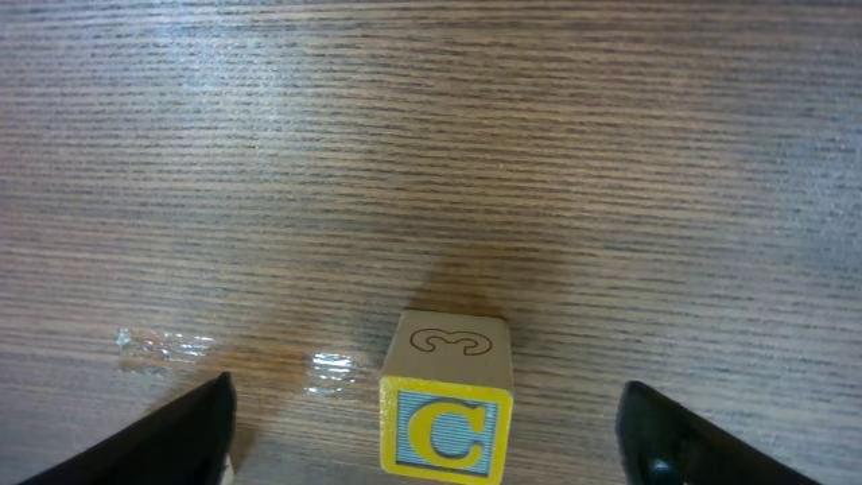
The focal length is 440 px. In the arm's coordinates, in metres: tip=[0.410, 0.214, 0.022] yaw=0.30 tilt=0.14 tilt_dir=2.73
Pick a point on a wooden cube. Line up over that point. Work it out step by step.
Wooden cube: at (447, 368)
Going straight down, the gripper lands at: (426, 399)
Gap right in the image ≈ 0.004 m
Gap up in the image ≈ 0.005 m
Image right, in the arm's axes = (cos(yaw), sin(yaw)) = (cos(0.30), sin(0.30)) = (0.955, 0.296)
Image up, in the arm's axes = (-sin(yaw), cos(yaw)) = (-0.296, 0.955)
Move = gap right × image right + gap up × image up = 0.004 × (0.955, 0.296) + 0.005 × (-0.296, 0.955) = (0.002, 0.006) m
Goal = tip + move = (0.410, 0.214) + (0.002, 0.006) = (0.412, 0.220) m
Length of the move = √(0.002² + 0.006²) = 0.006 m
Lined up to begin with (within 0.02 m)? 0.006 < 0.02, so yes
